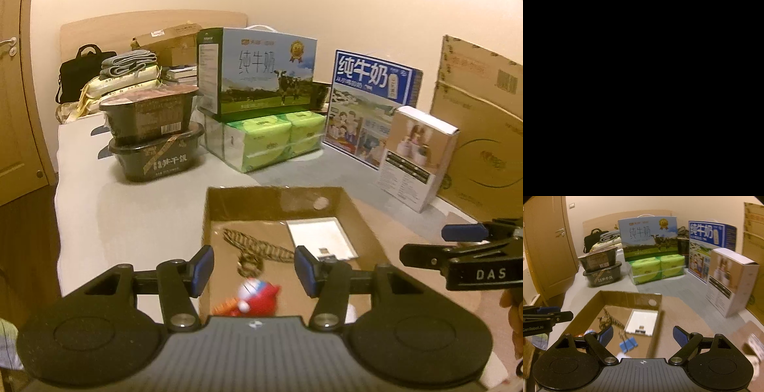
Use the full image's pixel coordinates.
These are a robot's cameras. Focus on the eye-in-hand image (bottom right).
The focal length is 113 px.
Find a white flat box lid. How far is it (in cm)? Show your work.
Location: (642, 322)
Edges: (627, 319), (655, 324)
Apparent size = √((655 − 627)² + (324 − 319)²) = 28 px
Physical size ≈ 8.0 cm
Depth = focal length × physical size / apparent size = 113 × 8.0 / 28 = 32.3 cm
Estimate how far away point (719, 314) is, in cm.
29.9
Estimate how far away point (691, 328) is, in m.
0.280
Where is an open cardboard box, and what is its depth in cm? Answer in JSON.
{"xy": [628, 298], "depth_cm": 34.8}
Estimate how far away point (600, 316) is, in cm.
35.0
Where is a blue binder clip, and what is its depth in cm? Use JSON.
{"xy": [628, 344], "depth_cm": 24.8}
